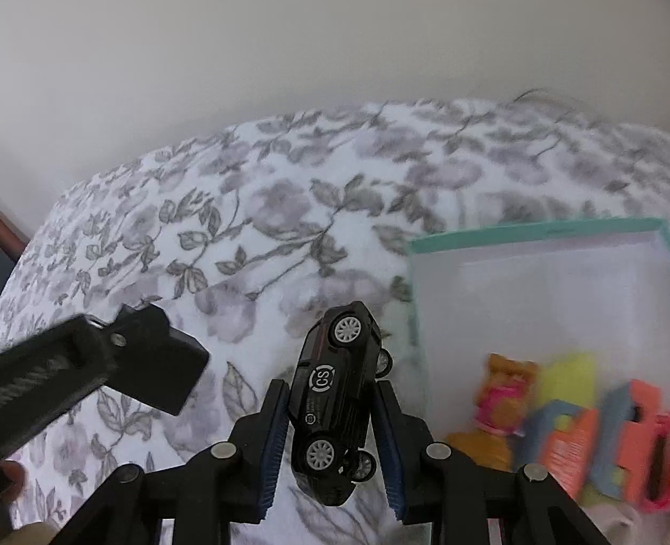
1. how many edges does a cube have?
twelve edges
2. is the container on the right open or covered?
it's open at the top.
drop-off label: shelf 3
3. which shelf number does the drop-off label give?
it gives shelf 3.
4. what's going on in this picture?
a gripper is holding a small black toy car over a floral sheet, next to a white box with a green rim that has colorful little items in it.
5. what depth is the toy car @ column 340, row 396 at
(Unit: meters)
around 0.102 m
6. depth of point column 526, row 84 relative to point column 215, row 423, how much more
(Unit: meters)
around 0.130 m
